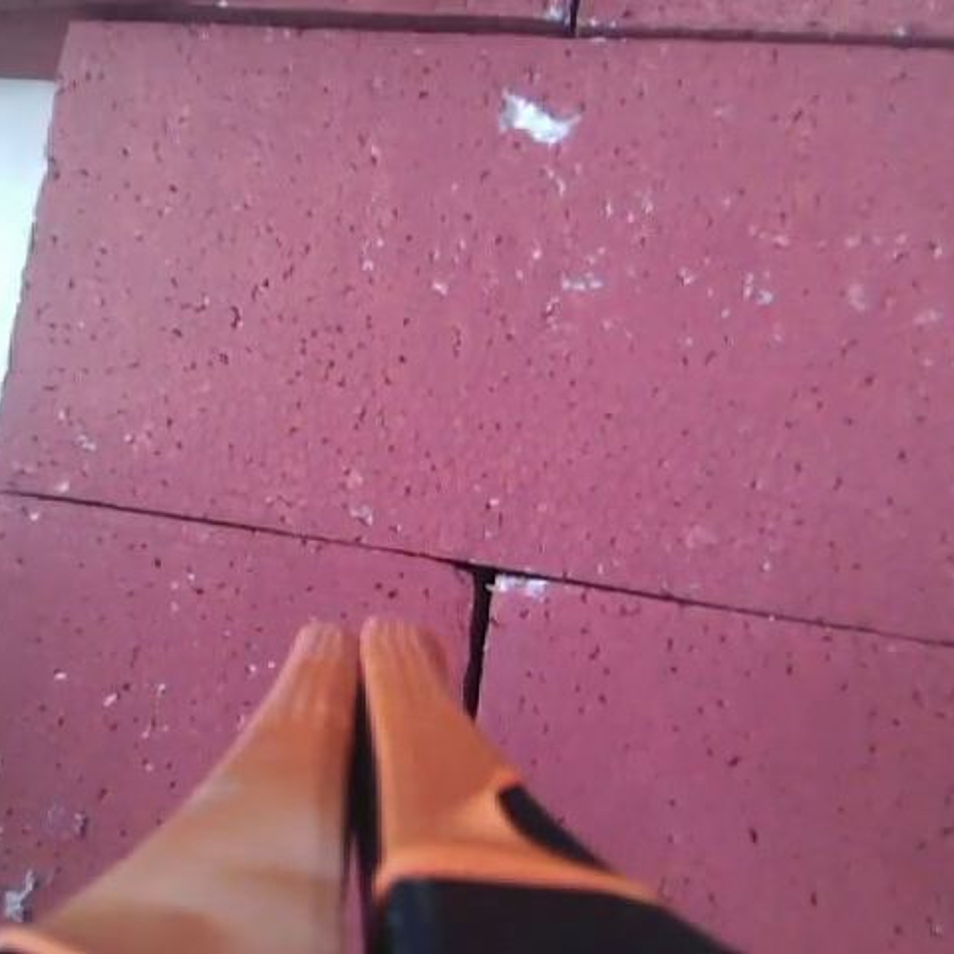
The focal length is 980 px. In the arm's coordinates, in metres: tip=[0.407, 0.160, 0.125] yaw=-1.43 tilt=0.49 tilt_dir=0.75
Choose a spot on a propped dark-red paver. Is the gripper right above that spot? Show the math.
Propped dark-red paver: at (638, 317)
Where the gripper would land: (484, 599)
Error right in the image ≈ 0.032 m
Error up in the image ≈ 0.062 m
Image right, in the arm's axes = (cos(yaw), sin(yaw)) = (cos(-1.43), sin(-1.43)) = (0.140, -0.990)
Image up, in the arm's axes = (-sin(yaw), cos(yaw)) = (0.990, 0.140)
Move = error right × image right + error up × image up = 0.032 × (0.140, -0.990) + 0.062 × (0.990, 0.140) = (0.066, -0.023) m
Target = tip + move = (0.407, 0.160) + (0.066, -0.023) = (0.473, 0.137) m
Distance to move = √(0.066² + (-0.023)²) = 0.070 m
Lined up (within 0.02 m)? 0.070 ≥ 0.02, so no
